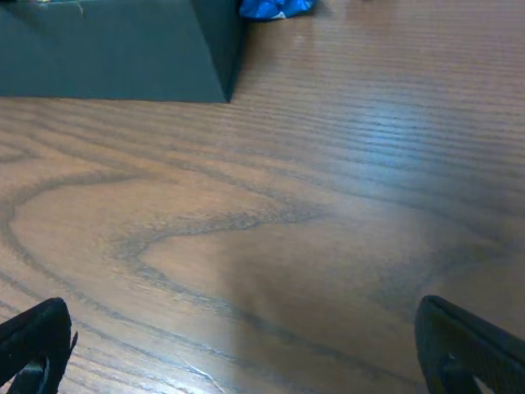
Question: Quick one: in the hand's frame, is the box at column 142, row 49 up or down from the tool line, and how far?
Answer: The gripper should go 6.3 centimeters up.

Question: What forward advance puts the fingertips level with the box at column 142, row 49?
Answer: Something like 13.8 centimeters.

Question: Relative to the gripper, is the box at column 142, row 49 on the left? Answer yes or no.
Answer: yes

